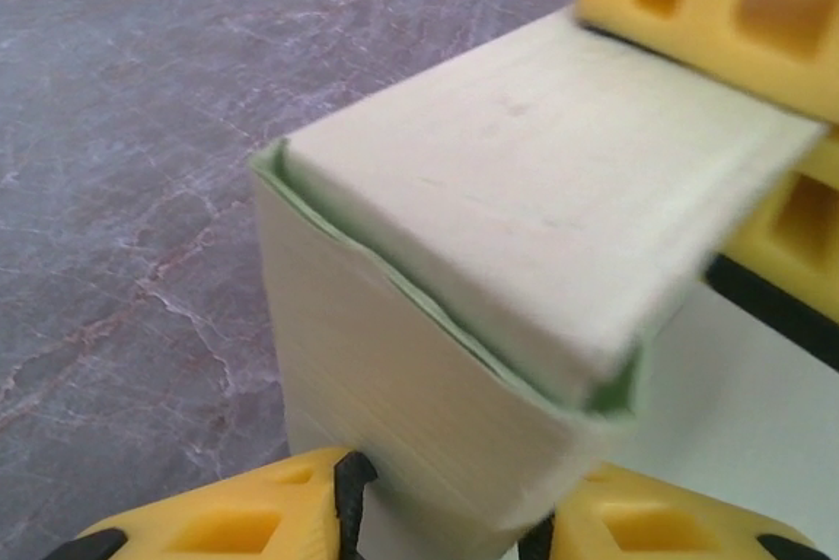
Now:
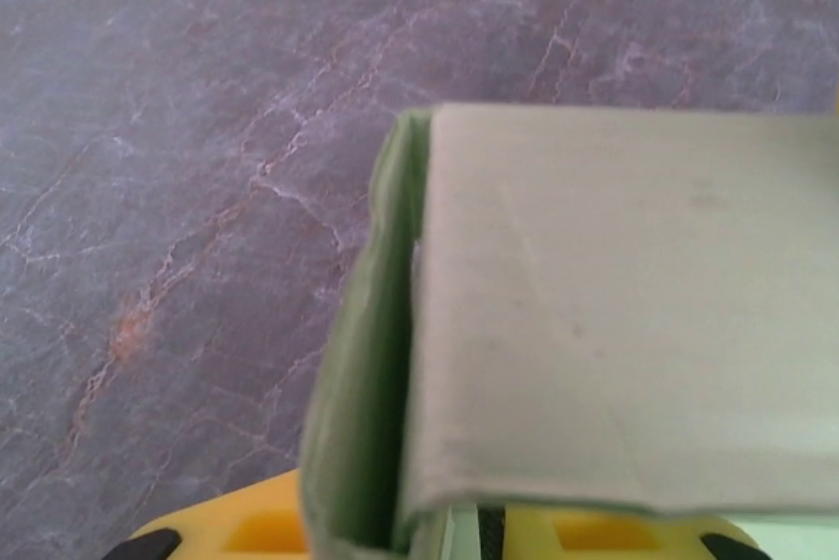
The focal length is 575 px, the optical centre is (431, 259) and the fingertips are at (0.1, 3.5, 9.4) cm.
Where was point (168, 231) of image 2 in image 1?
[17, 342]
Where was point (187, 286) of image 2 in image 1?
[25, 426]
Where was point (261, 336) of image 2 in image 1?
[107, 507]
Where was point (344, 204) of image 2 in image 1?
[244, 332]
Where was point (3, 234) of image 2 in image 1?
out of view
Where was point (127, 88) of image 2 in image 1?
[8, 135]
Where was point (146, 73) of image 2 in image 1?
[36, 120]
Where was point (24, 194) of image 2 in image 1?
out of view
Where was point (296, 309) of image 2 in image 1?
[159, 474]
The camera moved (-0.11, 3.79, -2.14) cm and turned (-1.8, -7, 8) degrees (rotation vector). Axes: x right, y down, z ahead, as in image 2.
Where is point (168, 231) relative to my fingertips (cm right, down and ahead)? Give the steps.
Same point in image 1: (17, 342)
Lens distortion: small
Corrected for the turn = (17, 342) rotated by (1.8, 7, -8) degrees = (130, 366)
Shift in y = 366 − 231 = 135 px
Pixels from centre = 366 − 259 = 107 px
Depth = (focal length × move down − pixels from centre × move ahead) / shift = (575 × 3.79 − 107 × (-2.14)) / 135 = (2179.25 − (-228.98)) / 135 = 2408.23 / 135 = 17.8 cm
Right of the camera = (x − centre x) × depth / focal length = (168 − 431) × 17.8 / 575 = -8.1 cm
Down from the camera = (y − centre y) × depth / focal length = (231 − 259) × 17.8 / 575 = -0.9 cm
Offset = (right, down, depth) − fingertips = (-8.1, -0.9, 17.8) − (0.1, 3.5, 9.4) = (-8.2, -4.4, 8.4) cm
If I closed now, would that point be between the fingertips? no
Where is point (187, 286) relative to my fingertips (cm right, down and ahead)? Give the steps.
Same point in image 1: (25, 426)
Lens distortion: small
Corrected for the turn = (25, 426) rotated by (1.8, 7, -8) degrees = (148, 441)
Shift in y = 441 − 286 = 155 px
Pixels from centre = 441 − 259 = 182 px
Depth = (focal length × move down − pixels from centre × move ahead) / shift = (575 × 3.79 − 182 × (-2.14)) / 155 = (2179.25 − (-389.48)) / 155 = 2568.73 / 155 = 16.6 cm
Right of the camera = (x − centre x) × depth / focal length = (187 − 431) × 16.6 / 575 = -7.0 cm
Down from the camera = (y − centre y) × depth / focal length = (286 − 259) × 16.6 / 575 = 0.8 cm
Offset = (right, down, depth) − fingertips = (-7.0, 0.8, 16.6) − (0.1, 3.5, 9.4) = (-7.1, -2.7, 7.2) cm
If I closed now, would that point be between the fingertips? no
